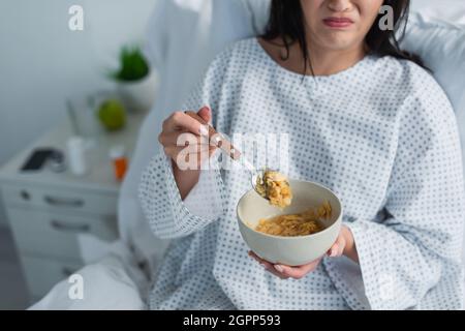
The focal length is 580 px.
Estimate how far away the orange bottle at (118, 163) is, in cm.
121.9
